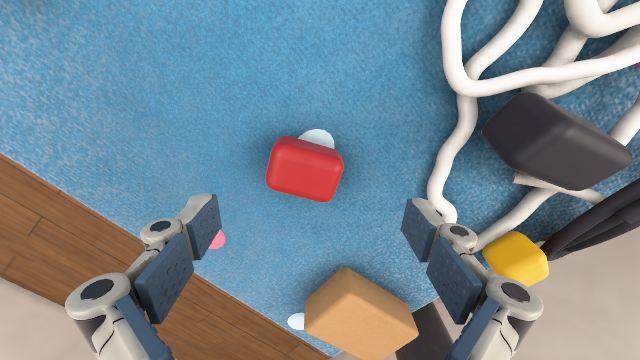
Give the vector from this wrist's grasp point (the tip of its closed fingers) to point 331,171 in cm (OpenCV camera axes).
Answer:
(1.4, -2.6, 7.6)

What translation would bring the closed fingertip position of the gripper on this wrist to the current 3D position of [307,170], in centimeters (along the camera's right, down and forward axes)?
(-0.7, -2.7, 7.5)

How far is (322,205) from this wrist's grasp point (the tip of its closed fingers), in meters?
0.14

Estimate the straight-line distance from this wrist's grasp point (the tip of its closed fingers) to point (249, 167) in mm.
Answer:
144

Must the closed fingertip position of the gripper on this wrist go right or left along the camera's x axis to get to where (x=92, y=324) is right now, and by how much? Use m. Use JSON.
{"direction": "left", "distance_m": 0.062}

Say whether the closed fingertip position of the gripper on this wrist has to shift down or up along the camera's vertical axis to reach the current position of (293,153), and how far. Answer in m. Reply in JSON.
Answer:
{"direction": "up", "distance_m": 0.042}

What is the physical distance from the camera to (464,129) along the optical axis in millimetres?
232

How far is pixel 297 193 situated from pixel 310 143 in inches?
1.98

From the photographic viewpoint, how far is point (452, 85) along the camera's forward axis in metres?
0.21

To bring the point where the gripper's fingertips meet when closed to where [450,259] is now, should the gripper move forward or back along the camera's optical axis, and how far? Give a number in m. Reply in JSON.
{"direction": "back", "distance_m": 0.044}

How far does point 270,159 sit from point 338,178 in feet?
0.21

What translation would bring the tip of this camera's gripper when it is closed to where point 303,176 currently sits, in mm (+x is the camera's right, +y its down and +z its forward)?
(-11, -22, 77)

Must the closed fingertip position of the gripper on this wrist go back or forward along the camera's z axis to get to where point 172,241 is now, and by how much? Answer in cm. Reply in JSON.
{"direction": "back", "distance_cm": 4.3}

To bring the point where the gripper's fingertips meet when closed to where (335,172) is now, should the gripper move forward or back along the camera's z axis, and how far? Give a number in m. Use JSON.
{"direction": "forward", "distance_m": 0.077}

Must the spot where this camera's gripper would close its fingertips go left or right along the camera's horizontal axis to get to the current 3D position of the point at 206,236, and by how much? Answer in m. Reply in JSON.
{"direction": "left", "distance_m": 0.053}

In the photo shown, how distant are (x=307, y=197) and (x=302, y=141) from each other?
0.05 meters

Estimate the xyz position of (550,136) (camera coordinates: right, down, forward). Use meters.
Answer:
(0.165, -0.031, 0.170)

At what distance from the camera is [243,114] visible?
0.23 meters

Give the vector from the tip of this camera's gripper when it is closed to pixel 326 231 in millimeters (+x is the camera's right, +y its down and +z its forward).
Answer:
(12, 46, 160)

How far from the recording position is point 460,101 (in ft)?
0.73
